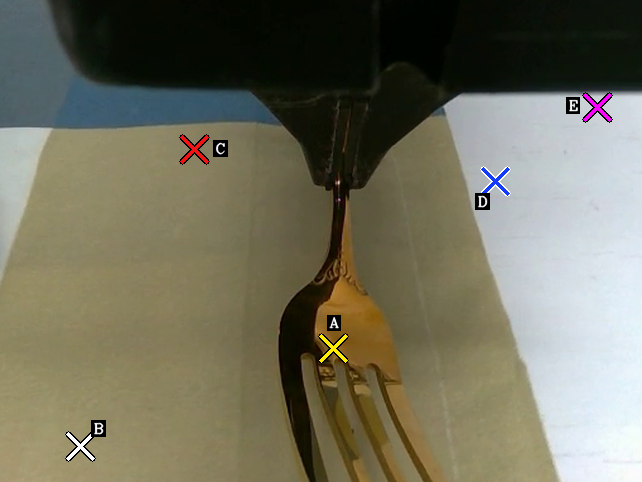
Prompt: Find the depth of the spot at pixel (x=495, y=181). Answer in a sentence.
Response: The spot at pixel (x=495, y=181) lies at roughly 17.7 cm from the camera.

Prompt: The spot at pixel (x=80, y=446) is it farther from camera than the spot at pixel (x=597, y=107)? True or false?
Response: False

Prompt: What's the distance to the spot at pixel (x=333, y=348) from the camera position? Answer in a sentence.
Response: In this image, the depth of the spot at pixel (x=333, y=348) is roughly 10.8 cm.

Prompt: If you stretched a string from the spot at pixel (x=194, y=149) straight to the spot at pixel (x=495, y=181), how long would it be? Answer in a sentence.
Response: The direct distance between the spot at pixel (x=194, y=149) and the spot at pixel (x=495, y=181) works out to 10.8 cm.

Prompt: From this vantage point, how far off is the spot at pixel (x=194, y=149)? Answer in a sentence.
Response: The range from the camera to the spot at pixel (x=194, y=149) is 17.6 cm.

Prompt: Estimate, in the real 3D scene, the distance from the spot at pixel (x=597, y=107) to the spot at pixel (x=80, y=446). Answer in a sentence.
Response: Measured in 3D, the distance from the spot at pixel (x=597, y=107) to the spot at pixel (x=80, y=446) is 22.1 cm.

